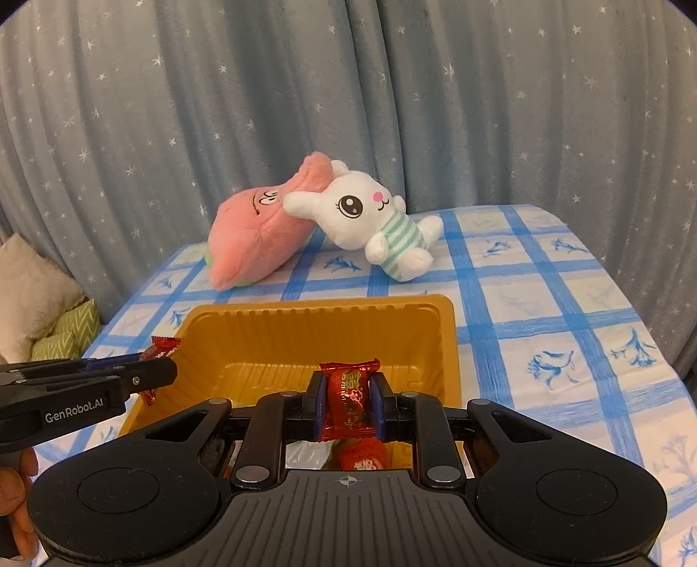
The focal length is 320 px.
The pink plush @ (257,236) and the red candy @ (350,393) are 13 inches apart.
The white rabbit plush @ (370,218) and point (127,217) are 28 inches apart.
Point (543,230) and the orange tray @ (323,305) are 16 inches apart.
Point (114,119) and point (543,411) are 37 inches apart.
